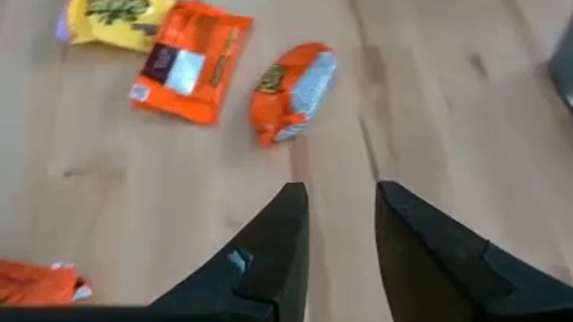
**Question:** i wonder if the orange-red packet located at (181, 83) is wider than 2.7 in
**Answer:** Nope

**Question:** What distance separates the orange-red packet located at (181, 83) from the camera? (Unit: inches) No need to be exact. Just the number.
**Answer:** 11

